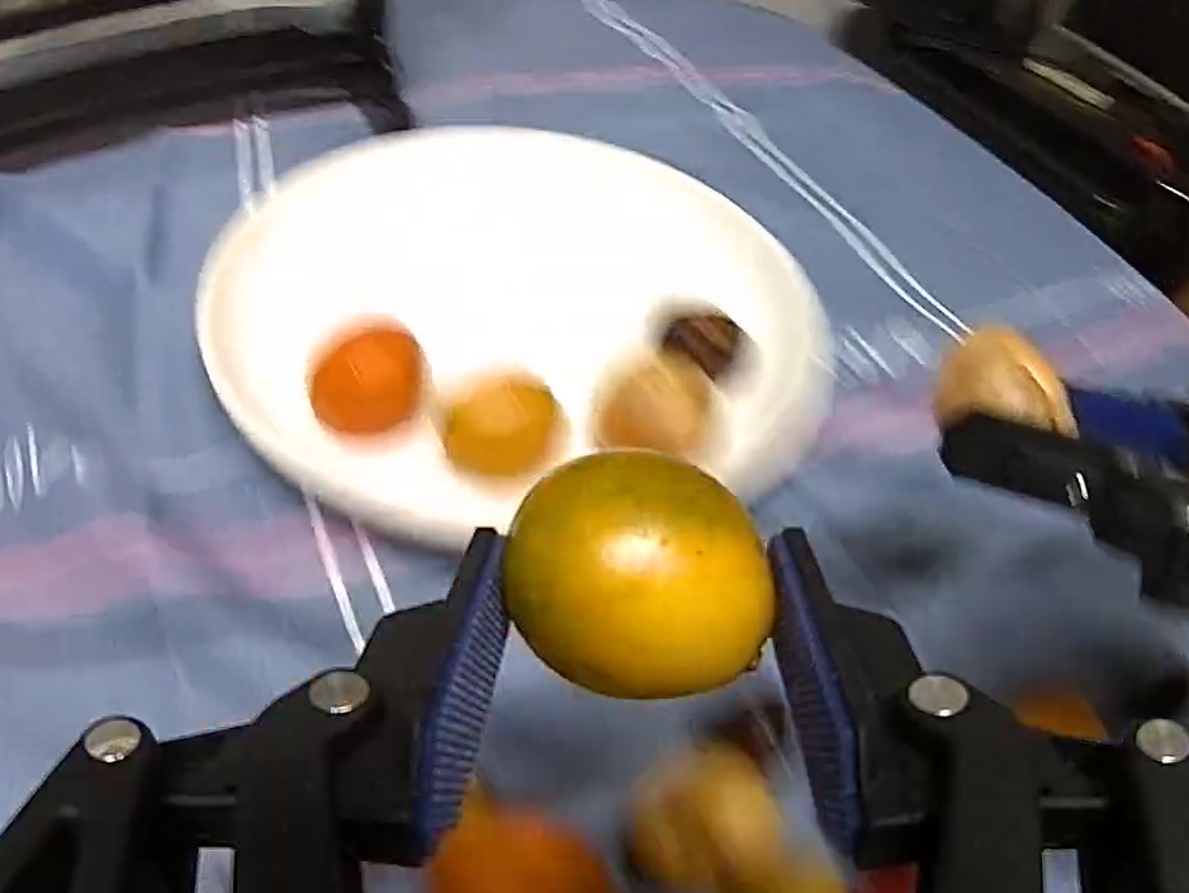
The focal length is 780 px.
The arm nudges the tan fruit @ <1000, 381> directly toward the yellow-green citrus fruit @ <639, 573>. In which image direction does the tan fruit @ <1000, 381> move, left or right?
left
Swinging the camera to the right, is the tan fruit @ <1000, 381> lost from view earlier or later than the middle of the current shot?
later
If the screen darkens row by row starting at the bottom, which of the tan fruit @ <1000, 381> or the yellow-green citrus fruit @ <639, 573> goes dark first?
the yellow-green citrus fruit
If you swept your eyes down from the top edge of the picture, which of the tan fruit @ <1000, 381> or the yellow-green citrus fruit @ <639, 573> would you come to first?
the tan fruit
